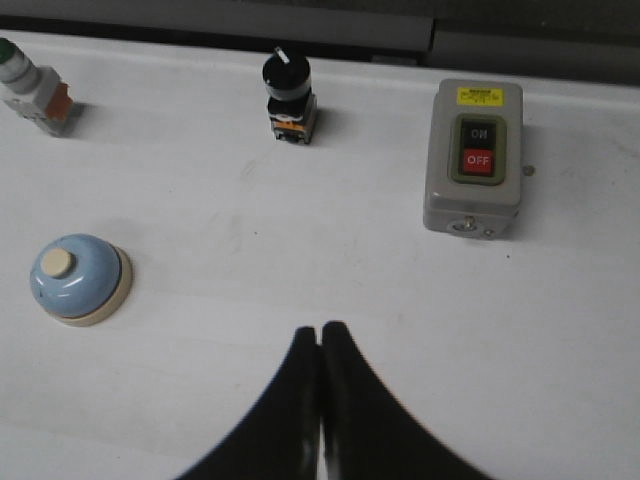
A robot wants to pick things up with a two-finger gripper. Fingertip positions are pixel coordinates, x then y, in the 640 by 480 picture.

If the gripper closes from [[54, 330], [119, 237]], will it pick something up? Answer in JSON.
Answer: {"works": true}

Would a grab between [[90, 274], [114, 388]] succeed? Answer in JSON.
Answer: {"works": false, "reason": "finger_hits_object"}

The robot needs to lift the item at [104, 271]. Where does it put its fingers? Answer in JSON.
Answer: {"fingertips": [[42, 330], [125, 236]]}

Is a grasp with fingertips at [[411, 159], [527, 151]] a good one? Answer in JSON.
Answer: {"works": true}

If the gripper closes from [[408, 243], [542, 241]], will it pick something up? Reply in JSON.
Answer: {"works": false, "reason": "slips"}

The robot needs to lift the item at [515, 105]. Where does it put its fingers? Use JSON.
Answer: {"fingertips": [[411, 157], [527, 169]]}

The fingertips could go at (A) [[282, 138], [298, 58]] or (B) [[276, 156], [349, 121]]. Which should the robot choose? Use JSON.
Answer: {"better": "A", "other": "misses"}

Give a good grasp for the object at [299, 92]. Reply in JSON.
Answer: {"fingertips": [[252, 93], [325, 102]]}

